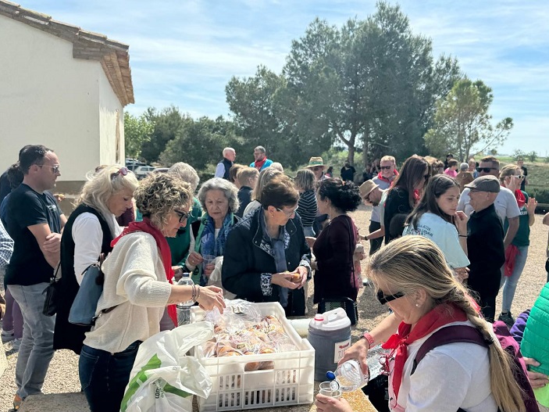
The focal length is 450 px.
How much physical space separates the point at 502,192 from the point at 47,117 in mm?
7315

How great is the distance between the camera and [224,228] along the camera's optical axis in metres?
4.22

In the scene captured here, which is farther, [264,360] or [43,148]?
[43,148]

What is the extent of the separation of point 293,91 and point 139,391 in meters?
27.9

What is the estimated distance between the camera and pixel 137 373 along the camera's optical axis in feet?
6.38

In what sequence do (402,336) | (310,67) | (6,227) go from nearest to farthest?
(402,336) → (6,227) → (310,67)

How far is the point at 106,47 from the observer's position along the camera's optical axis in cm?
798

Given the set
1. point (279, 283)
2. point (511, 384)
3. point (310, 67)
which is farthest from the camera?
point (310, 67)

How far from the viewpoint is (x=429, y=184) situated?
388 cm

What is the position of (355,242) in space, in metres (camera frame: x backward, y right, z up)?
(-4.17, 0.76, -0.34)

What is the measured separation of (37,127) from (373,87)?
2130cm

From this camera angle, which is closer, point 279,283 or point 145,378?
point 145,378

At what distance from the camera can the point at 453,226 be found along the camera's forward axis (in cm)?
376

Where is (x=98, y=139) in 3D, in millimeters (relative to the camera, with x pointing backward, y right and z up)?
(-8271, -3148, 1190)

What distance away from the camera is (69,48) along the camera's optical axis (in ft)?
26.2

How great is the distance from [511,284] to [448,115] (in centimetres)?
1968

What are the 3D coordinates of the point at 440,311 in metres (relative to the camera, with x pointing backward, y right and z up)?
(-1.63, 0.62, -0.39)

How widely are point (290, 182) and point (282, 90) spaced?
26480mm

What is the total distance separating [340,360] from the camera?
7.59 ft

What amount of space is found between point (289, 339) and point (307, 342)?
175mm

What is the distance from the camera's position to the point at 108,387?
7.79 feet

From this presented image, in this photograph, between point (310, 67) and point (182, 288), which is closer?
point (182, 288)

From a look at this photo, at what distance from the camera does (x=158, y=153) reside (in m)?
37.5
